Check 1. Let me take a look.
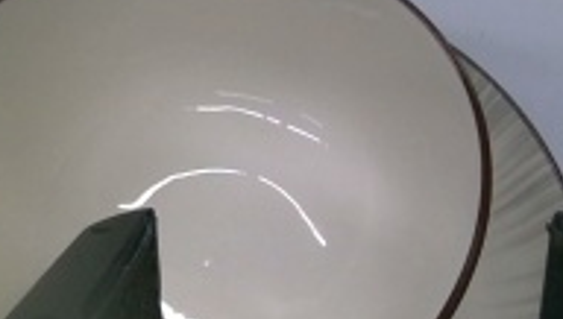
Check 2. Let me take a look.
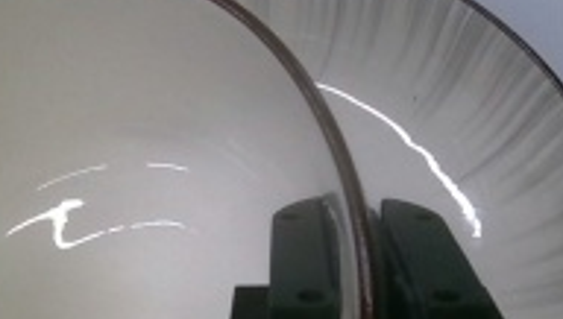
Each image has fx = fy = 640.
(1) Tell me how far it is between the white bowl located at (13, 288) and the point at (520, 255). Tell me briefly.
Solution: Just about 113 millimetres.
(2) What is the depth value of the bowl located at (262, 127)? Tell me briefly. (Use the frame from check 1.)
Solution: Approximately 200 millimetres.
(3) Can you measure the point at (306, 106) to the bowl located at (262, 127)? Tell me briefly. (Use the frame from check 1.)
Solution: approx 15 millimetres
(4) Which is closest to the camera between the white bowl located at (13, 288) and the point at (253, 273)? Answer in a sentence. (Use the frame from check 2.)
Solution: The point at (253, 273) is in front.
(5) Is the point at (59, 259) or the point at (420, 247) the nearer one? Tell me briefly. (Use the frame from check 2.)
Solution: The point at (420, 247), by the look of it.
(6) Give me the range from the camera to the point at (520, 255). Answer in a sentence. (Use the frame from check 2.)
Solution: It's 131 millimetres away.
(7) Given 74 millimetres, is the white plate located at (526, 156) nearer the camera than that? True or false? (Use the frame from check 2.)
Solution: False.
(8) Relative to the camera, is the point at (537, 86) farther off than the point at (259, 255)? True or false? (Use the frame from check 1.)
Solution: True.
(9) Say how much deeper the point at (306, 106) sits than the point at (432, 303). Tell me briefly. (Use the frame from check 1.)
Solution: About 38 millimetres further away.
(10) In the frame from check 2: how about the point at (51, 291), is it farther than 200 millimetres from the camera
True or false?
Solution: False.
